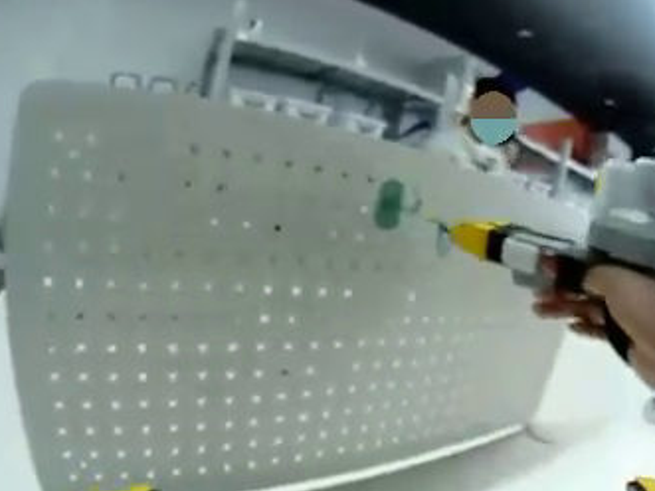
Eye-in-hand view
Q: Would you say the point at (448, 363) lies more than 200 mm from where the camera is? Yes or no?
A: yes
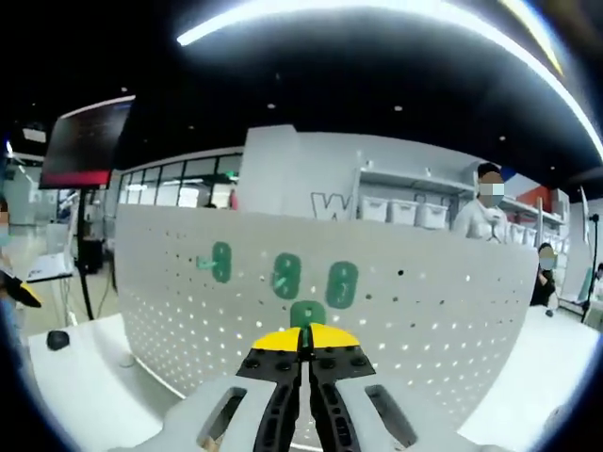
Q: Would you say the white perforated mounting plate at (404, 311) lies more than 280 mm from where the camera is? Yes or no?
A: no
